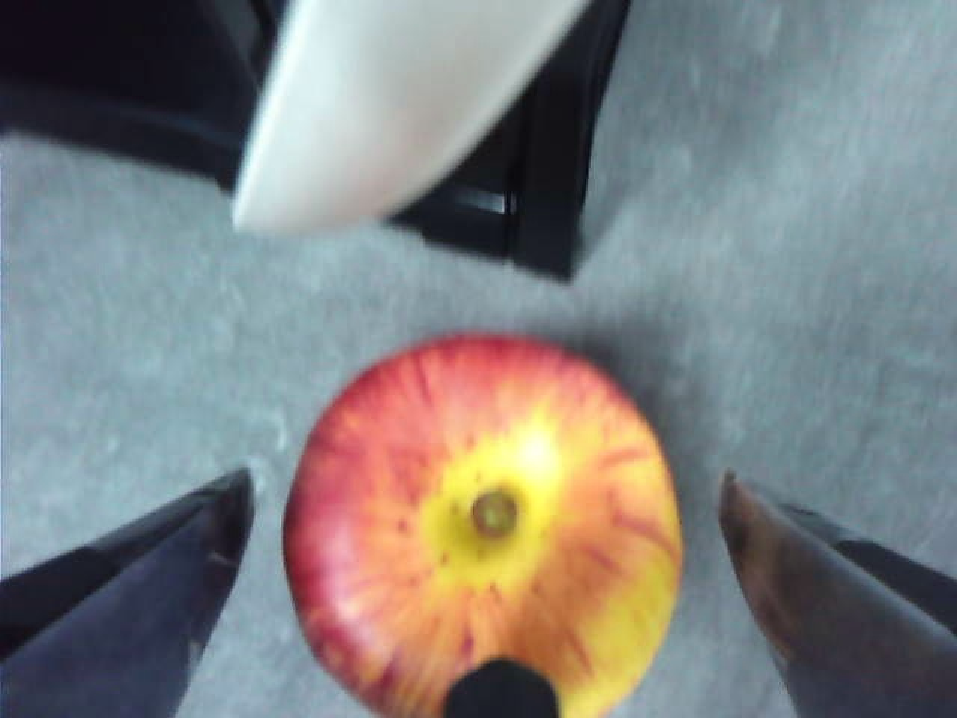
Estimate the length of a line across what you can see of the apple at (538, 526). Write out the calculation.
Actual size ≈ 6.3 cm
Edges: (284, 526), (679, 526)
Size in pixels = 679 − 284 = 395 px
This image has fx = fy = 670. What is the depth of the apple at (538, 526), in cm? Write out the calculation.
Distance from the camera = focal length × actual size / size in pixels = 670 × 6.3 / 395 = 10.7 cm
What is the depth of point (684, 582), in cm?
15.9
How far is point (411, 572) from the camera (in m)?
0.102
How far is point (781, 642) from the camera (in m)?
0.113
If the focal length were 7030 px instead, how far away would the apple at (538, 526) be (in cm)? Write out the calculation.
Distance from the camera = focal length × actual size / size in pixels = 7030 × 6.3 / 395 = 112.1 cm
